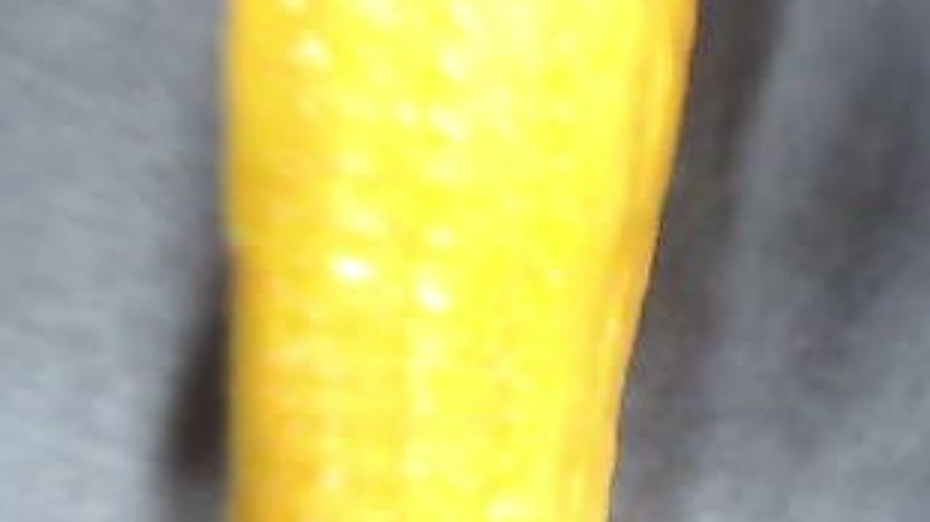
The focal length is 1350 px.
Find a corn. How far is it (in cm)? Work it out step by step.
Location: (451, 334)
Edges: (232, 384), (622, 394)
Span in the image = sqrt((622 - 232)^2 + (394 - 384)^2) = 390 px
True span: about 3.6 cm
Distance from the camera = focal length * true span / span in the image = 1350 * 3.6 / 390 = 12.5 cm
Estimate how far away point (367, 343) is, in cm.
11.6
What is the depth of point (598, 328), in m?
0.119
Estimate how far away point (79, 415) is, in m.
0.156
